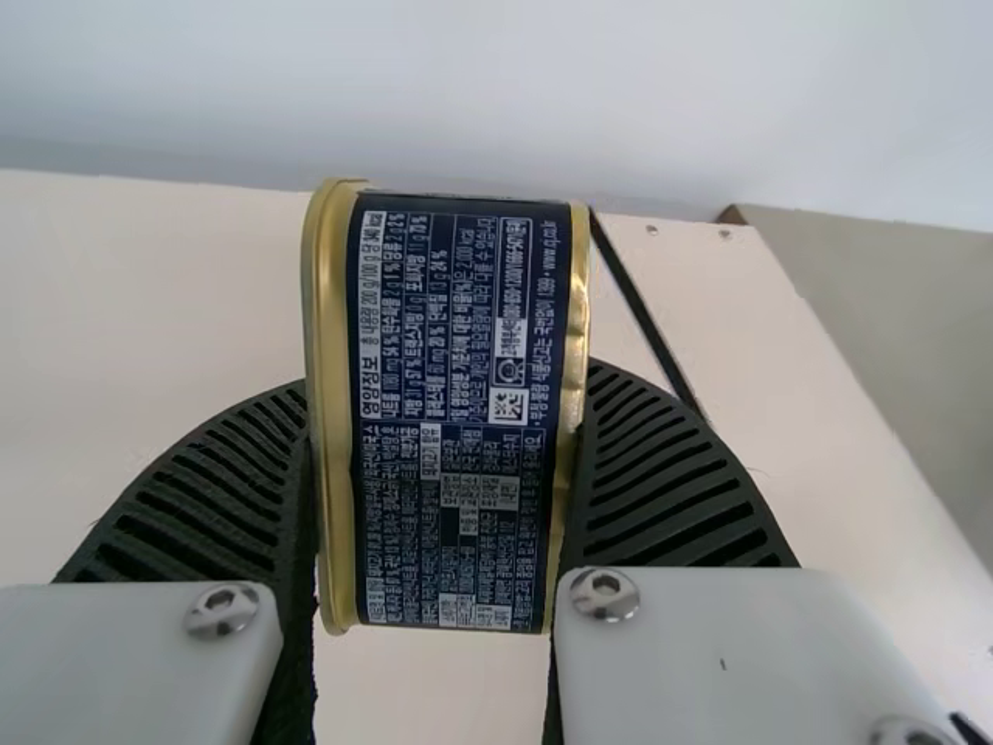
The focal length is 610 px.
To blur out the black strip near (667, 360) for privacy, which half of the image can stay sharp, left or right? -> left
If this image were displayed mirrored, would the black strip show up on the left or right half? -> left
